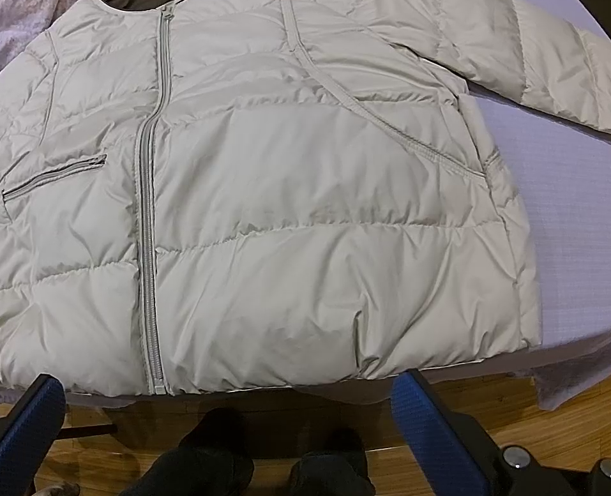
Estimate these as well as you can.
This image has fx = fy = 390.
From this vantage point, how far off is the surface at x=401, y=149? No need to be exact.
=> It's 28 cm away.
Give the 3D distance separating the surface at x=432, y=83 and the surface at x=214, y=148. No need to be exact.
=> Best guess: 20 cm.
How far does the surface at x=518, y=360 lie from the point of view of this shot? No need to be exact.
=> 28 cm.
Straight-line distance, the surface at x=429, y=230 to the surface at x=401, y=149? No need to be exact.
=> It's about 6 cm.
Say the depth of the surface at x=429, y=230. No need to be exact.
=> Around 28 cm.
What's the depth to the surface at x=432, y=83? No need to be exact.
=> The surface at x=432, y=83 sits about 31 cm away.
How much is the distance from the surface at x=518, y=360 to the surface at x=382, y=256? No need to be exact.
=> Roughly 15 cm in a straight line.
